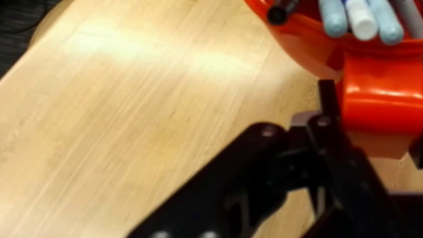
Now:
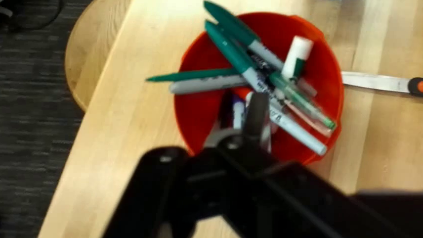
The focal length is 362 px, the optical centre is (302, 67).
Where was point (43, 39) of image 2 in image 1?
[13, 45]
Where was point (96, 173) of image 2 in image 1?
[26, 112]
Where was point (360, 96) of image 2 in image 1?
hidden
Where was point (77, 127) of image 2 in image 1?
hidden
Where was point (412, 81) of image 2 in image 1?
out of view
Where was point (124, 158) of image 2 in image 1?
[70, 100]
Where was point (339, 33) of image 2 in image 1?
hidden
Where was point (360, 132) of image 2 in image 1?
hidden
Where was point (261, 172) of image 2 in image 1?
on the gripper
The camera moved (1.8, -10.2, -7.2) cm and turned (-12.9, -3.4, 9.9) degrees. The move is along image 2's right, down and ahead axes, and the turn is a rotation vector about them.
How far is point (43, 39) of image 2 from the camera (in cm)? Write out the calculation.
Same point in image 1: (13, 45)
Lens distortion: small
With the camera's turn undone = (13, 45) rotated by (12.9, 3.4, -9.9) degrees = (34, 12)
Parallax in y = 12 − 39 = -27 px
Pixels from centre = 12 − 67 = -55 px
Depth = (focal length × move down − pixels from centre × move ahead) ÷ parallax = (362 × (-10.2) − (-55) × (-7.2)) ÷ (-27) = (-3692.4 − 396) ÷ (-27) = -4088.4 ÷ (-27) = 151.4 cm
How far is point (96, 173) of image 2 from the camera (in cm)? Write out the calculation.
Same point in image 1: (26, 112)
Lens distortion: small
With the camera's turn undone = (26, 112) rotated by (12.9, 3.4, -9.9) degrees = (67, 73)
Parallax in y = 73 − 173 = -100 px
Pixels from centre = 73 − 67 = 6 px
Depth = (focal length × move down − pixels from centre × move ahead) ÷ parallax = (362 × (-10.2) − 6 × (-7.2)) ÷ (-100) = (-3692.4 − (-43.2)) ÷ (-100) = -3649.2 ÷ (-100) = 36.5 cm
